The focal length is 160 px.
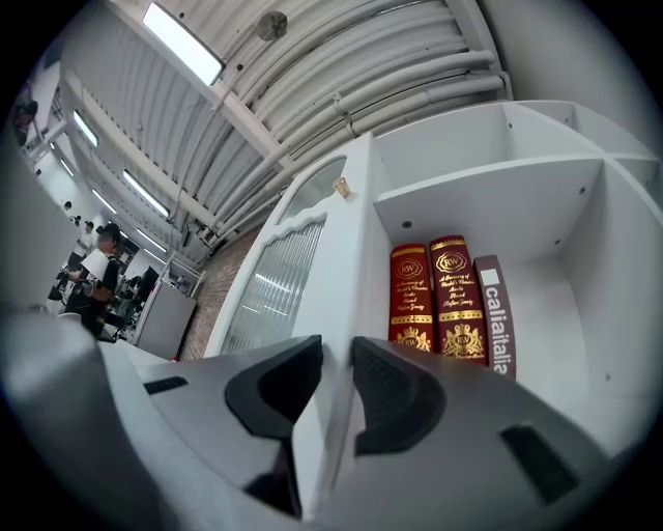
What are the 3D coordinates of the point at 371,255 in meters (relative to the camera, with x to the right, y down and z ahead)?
(0.038, -0.006, 0.158)

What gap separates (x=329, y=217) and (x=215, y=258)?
3.26 meters

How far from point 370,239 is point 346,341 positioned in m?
0.10

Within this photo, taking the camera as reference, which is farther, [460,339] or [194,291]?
[194,291]

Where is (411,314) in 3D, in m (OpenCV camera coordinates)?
(0.088, 0.061, 0.163)

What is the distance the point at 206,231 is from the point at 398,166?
113.66 inches

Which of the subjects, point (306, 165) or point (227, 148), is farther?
point (227, 148)

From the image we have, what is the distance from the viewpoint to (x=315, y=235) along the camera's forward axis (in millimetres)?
225

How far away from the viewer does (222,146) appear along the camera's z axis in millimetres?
1339

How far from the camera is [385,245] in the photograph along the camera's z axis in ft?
0.70

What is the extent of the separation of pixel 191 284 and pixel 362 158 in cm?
314.6

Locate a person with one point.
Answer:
(108,276)

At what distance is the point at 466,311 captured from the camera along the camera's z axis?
0.13 meters

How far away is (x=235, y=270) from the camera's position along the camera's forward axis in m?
1.41

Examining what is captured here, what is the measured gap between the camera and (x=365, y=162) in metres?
0.25

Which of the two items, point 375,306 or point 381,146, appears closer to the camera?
point 375,306

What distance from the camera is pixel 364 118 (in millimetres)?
744

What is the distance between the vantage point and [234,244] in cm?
211.9
